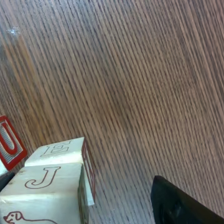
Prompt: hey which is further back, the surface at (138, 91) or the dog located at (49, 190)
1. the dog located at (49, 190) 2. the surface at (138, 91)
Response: 2

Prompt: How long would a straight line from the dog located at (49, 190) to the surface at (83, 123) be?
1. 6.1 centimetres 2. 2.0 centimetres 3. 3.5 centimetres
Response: 1

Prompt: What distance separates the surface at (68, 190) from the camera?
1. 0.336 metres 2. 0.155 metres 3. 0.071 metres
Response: 3

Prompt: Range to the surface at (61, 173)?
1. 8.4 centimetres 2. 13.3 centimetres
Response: 1

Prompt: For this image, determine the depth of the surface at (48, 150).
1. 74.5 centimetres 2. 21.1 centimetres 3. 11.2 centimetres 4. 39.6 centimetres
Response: 3

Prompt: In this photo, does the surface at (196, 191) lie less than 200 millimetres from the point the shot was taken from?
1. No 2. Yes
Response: 2

